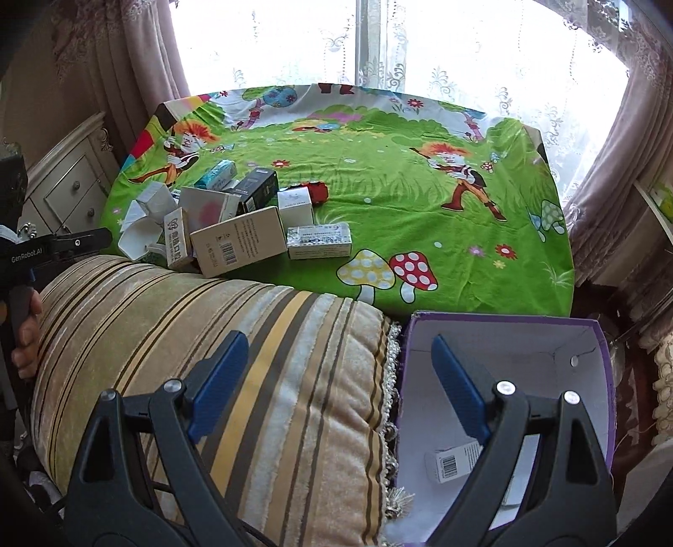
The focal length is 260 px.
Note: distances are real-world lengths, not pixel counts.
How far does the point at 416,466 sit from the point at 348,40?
0.987 meters

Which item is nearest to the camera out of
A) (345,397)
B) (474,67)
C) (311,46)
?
(345,397)

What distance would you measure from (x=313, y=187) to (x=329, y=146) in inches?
7.66

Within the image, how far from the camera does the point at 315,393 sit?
14.2 centimetres

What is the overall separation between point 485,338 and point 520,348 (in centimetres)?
8.6

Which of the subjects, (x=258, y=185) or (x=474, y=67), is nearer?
(x=258, y=185)

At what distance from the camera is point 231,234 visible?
0.813 feet

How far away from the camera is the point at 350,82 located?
68.3cm

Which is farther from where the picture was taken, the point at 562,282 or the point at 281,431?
the point at 562,282

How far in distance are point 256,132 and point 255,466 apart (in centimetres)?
64.9

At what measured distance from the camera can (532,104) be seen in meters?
0.540

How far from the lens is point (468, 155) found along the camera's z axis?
489 millimetres

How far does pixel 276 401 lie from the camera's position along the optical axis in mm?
129

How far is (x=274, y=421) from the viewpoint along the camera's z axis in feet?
0.386

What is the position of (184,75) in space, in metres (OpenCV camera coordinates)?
(-0.513, -0.608, 0.567)

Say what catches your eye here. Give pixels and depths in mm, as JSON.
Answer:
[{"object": "open purple box", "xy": [505, 331], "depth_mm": 262}, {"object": "white barcoded carton", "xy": [448, 463], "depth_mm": 204}]

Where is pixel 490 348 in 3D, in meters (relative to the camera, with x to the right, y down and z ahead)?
(0.206, 0.121, 0.300)

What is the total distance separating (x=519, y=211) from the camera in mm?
350
